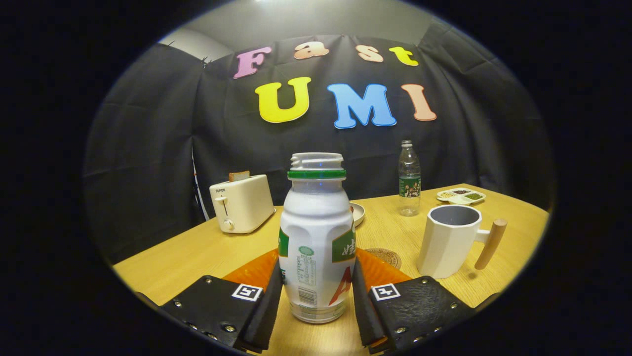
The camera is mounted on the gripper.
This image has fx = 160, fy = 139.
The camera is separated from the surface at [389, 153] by 75.4 centimetres.
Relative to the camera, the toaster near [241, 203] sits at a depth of 38.7 centimetres.
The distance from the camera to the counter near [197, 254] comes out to 25.6 centimetres.
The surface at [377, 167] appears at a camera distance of 76.7 centimetres.
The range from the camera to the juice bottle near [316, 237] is 9.1 centimetres.
